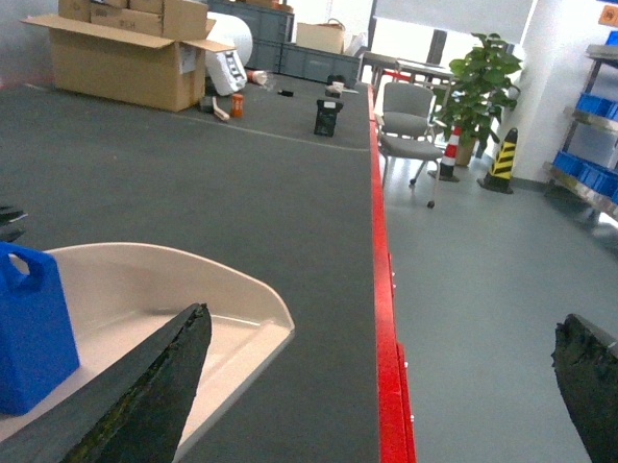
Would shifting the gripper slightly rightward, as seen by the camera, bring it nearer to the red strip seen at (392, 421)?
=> yes
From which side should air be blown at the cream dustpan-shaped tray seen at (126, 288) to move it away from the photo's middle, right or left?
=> right
